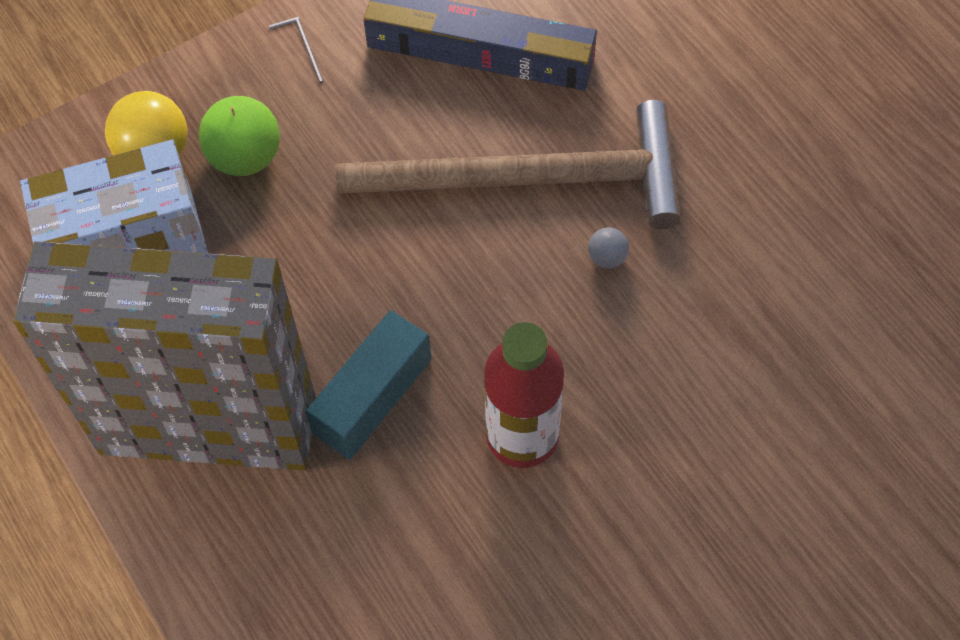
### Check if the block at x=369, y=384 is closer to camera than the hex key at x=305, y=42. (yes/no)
yes

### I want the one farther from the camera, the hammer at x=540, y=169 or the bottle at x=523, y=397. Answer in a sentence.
When the hammer at x=540, y=169 and the bottle at x=523, y=397 are compared by camera distance, the farther is the hammer.

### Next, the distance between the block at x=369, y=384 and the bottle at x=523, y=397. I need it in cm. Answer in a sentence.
The distance from the block at x=369, y=384 to the bottle at x=523, y=397 is 14.3 centimeters.

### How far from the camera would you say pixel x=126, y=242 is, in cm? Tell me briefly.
The distance from the camera to pixel x=126, y=242 is 116.3 centimeters.

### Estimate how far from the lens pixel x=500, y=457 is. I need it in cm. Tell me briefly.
Measured from the camera, pixel x=500, y=457 is 112.4 centimeters away.

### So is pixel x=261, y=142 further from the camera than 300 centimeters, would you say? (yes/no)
no

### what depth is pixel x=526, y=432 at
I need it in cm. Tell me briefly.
From the lens, pixel x=526, y=432 is about 106.6 centimeters away.

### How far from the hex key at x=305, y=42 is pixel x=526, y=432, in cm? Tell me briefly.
Pixel x=526, y=432 and the hex key at x=305, y=42 are 44.7 centimeters apart.

